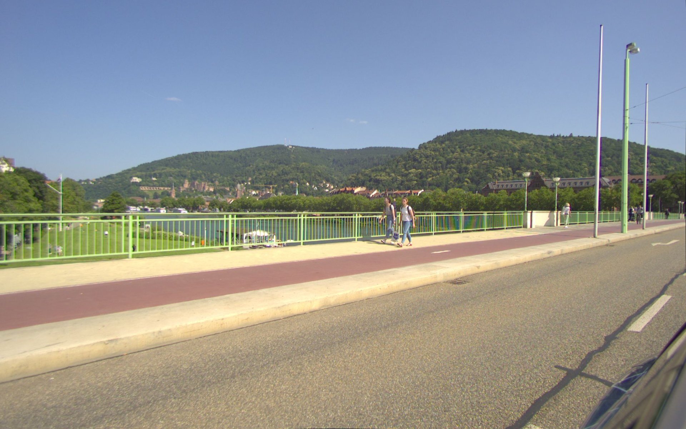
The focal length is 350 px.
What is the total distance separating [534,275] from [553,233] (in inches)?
454

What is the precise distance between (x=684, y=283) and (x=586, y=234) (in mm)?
11888

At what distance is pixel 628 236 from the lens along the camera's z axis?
1840 centimetres

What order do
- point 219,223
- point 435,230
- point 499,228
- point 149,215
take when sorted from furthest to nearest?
point 499,228 > point 435,230 > point 219,223 > point 149,215

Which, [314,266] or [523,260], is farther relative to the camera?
[523,260]

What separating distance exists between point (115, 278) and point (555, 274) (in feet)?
29.7

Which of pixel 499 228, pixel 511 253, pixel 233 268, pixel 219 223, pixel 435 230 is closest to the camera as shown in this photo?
pixel 233 268

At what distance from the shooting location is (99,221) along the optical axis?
309 inches

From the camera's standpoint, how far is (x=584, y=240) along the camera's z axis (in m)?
14.6

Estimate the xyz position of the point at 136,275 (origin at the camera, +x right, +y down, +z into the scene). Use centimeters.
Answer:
(-371, 114, 651)

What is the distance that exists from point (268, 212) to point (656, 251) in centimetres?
1374

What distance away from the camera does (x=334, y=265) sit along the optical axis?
789 centimetres

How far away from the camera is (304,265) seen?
7.89 meters

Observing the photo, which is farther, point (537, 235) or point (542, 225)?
point (542, 225)

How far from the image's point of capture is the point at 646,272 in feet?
27.5

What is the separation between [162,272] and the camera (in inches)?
270

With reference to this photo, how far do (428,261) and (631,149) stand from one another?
787 inches

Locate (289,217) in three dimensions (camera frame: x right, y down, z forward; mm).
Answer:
(-1558, 208, 11222)

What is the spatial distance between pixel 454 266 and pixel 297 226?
5.20m

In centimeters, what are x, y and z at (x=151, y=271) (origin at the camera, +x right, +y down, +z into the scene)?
(-361, 114, 683)

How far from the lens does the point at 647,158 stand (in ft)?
80.9

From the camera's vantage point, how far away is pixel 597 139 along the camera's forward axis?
16.8 m

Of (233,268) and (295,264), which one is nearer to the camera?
(233,268)
